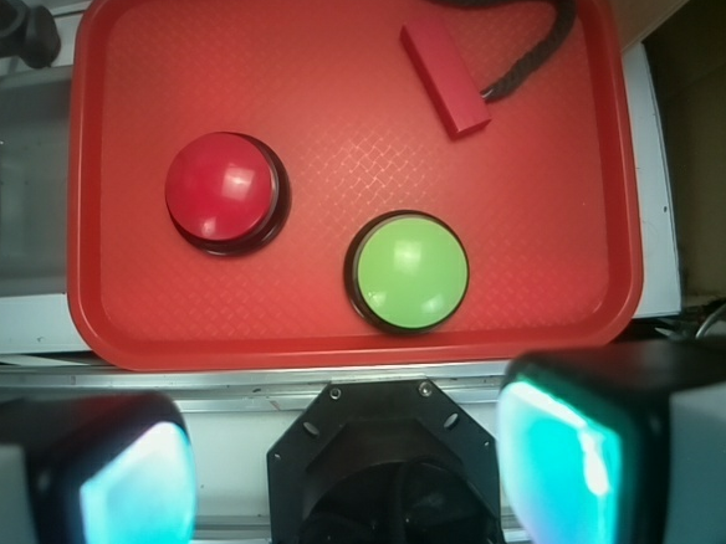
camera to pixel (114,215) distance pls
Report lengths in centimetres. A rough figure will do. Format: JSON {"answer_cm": 29}
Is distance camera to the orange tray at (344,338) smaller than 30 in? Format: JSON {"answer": true}
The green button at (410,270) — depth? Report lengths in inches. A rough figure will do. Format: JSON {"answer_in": 10}
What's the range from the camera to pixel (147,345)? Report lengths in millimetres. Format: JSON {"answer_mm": 285}
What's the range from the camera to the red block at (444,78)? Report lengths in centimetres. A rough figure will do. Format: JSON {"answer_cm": 29}
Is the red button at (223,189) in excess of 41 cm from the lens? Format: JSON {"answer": false}
